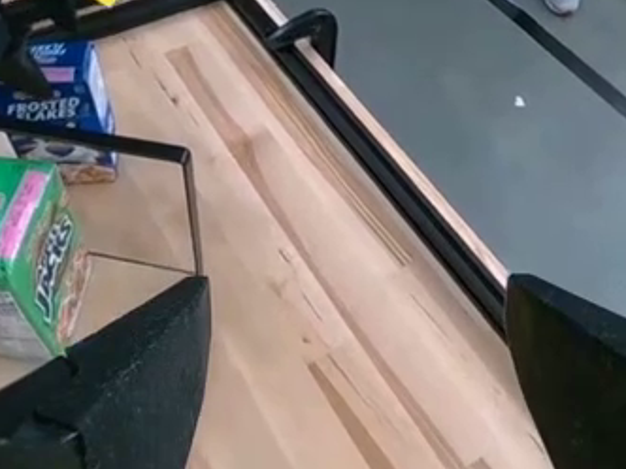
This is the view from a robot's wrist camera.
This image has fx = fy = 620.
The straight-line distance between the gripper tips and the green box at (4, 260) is 0.246 metres.
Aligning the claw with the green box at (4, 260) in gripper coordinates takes 0.158 metres to the left and 0.079 metres down.
